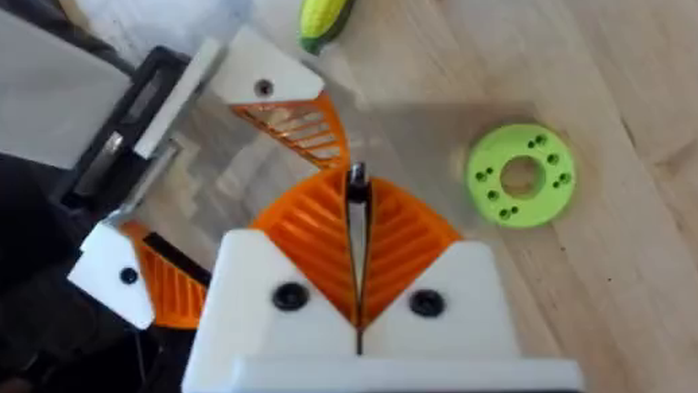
### I wonder if the surface at 460,129 is further away from the camera than the surface at 341,341.
yes

### which of the surface at 2,335 and the surface at 453,55 does the camera see from farther away
surface at 2,335

### Please give distance of the surface at 460,129 from the surface at 299,86. [mm] Leave out the unit.
209

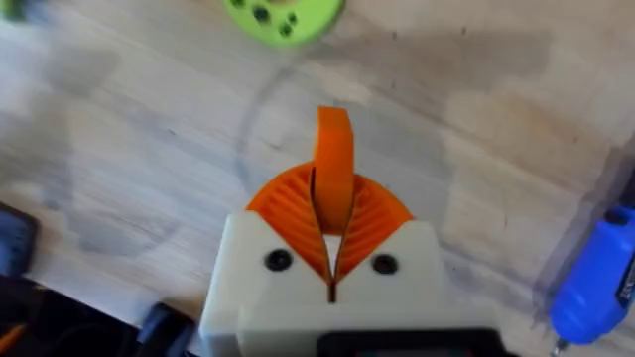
### I wonder if the surface at 407,41 is further away from the camera than the surface at 182,162.
no

### Please give distance of the surface at 129,144 from the surface at 306,126. [mm] Leave out the unit.
156

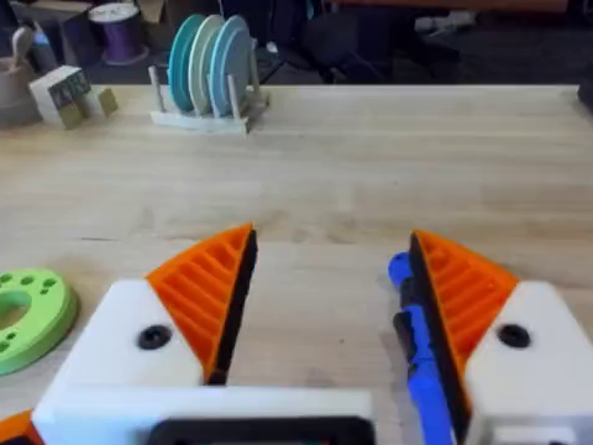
### I wonder if the surface at 120,64 is further away from the camera than the surface at 416,162.
yes

### Please give distance of the surface at 120,64 from the surface at 334,90. [mm] Leave out the unit.
2809

